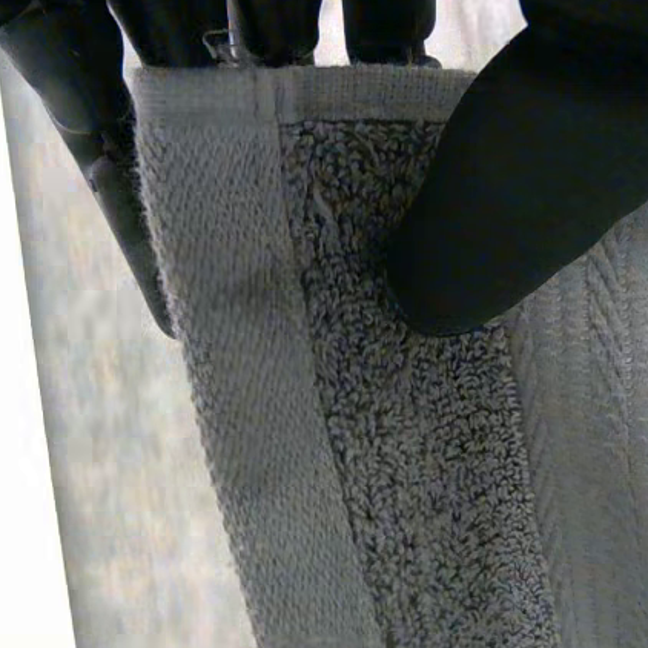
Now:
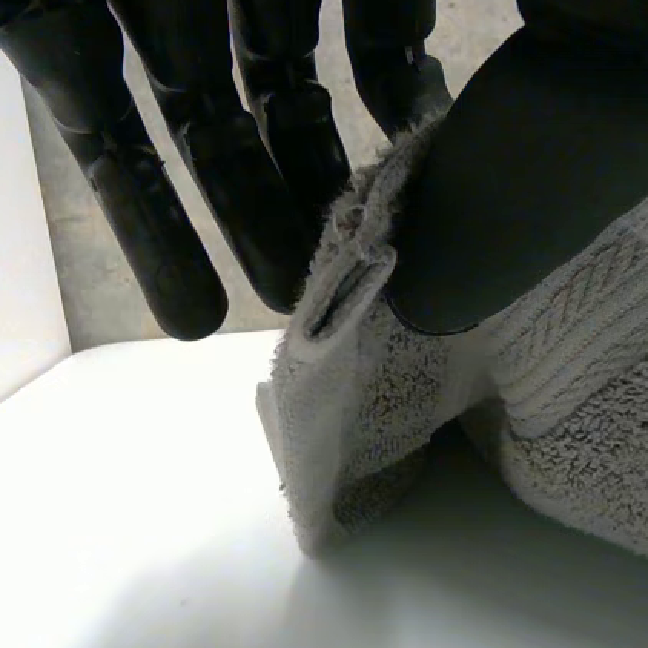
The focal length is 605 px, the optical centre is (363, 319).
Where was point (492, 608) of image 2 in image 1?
out of view
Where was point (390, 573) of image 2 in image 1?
out of view
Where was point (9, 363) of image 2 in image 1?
out of view
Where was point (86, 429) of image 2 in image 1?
out of view
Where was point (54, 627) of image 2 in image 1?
out of view
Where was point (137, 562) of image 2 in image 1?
out of view
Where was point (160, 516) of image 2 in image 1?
out of view
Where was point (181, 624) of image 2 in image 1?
out of view
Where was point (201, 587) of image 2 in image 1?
out of view
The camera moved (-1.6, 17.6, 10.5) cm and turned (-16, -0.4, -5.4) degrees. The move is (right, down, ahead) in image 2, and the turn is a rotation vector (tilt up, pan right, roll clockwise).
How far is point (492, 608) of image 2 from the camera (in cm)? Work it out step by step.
Match in image 1: out of view, so can't triangulate
Estimated depth ≈ 22.6 cm
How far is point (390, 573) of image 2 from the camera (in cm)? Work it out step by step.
Match in image 1: out of view, so can't triangulate
Estimated depth ≈ 25.0 cm
